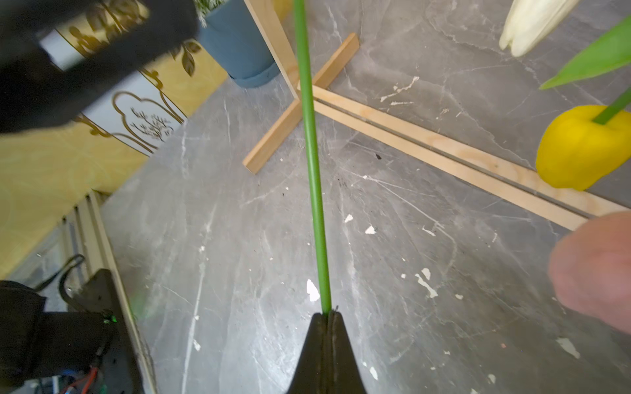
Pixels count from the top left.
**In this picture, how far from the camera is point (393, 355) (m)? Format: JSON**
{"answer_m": 0.194}

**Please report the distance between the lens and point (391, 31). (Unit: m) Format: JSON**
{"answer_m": 0.371}

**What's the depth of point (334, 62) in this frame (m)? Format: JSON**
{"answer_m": 0.354}

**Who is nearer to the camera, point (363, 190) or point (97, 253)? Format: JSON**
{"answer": "point (363, 190)"}

